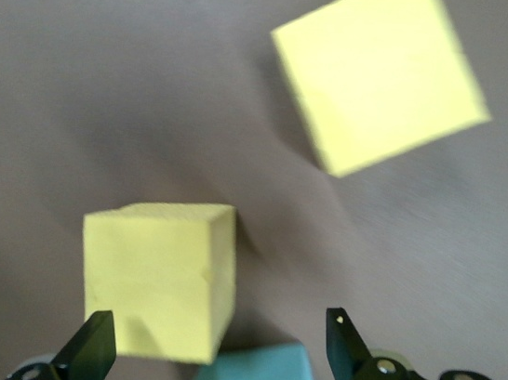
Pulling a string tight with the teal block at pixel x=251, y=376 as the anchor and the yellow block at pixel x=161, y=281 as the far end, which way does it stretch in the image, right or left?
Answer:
left
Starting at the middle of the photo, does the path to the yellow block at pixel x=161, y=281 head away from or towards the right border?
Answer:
away from
